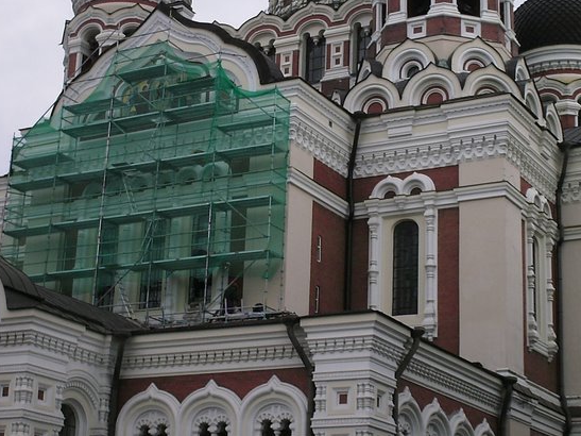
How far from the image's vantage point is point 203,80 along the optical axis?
70.5 ft

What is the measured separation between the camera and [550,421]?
864 inches

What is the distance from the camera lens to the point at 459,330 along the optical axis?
2088cm

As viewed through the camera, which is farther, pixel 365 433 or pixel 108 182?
pixel 108 182

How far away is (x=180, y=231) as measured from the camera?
69.2ft

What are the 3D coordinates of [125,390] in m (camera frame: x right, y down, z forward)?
(-2.42, 2.54, 17.99)

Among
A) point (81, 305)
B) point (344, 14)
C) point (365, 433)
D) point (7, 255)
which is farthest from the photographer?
point (344, 14)

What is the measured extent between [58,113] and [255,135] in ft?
14.7

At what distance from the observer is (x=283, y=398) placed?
1658 cm

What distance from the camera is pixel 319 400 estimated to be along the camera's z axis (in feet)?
52.4

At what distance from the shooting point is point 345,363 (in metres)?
15.9

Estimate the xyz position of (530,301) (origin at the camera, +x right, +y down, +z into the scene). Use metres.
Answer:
(4.28, 1.49, 21.66)

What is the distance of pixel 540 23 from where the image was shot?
1183 inches

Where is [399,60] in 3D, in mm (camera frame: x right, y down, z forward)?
(2201, -3173, 24326)

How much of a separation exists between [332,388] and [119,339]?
12.5 feet

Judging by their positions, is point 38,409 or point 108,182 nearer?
point 38,409

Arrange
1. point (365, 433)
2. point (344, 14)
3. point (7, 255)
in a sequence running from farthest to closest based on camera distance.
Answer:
point (344, 14) > point (7, 255) > point (365, 433)

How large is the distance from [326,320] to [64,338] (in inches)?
154

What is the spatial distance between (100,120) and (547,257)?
882 centimetres

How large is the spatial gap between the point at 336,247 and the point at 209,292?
2.63 metres

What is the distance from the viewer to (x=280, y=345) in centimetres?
1678

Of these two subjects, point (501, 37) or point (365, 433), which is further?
point (501, 37)

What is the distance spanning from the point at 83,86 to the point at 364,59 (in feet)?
20.3
